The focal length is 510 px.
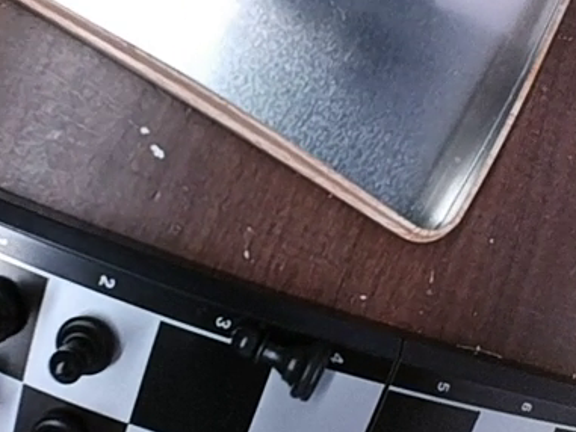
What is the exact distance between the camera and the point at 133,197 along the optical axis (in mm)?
141

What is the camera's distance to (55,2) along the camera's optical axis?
0.130 meters

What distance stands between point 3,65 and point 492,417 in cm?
18.2

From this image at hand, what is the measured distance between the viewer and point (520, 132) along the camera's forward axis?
15.3 centimetres

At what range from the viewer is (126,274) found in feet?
0.412

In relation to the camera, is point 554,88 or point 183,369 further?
point 554,88

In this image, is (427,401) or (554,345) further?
(554,345)

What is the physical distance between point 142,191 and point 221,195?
0.073 feet

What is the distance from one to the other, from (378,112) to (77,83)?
3.46 inches

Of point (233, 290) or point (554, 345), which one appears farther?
point (554, 345)

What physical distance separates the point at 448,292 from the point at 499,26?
0.283ft

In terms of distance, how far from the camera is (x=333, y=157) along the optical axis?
0.474ft

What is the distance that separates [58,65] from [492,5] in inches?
5.35

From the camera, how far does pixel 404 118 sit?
0.146 meters

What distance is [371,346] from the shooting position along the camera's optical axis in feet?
0.440

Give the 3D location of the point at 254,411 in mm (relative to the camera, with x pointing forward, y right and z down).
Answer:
(131, -9, 52)

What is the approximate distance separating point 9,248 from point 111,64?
0.195 ft

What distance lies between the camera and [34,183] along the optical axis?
137 mm

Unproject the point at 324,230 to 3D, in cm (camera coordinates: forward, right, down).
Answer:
(14.7, 1.0, 0.4)

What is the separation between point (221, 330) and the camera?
12.9 cm

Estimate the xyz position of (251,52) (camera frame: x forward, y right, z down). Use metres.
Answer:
(0.140, -0.010, -0.046)
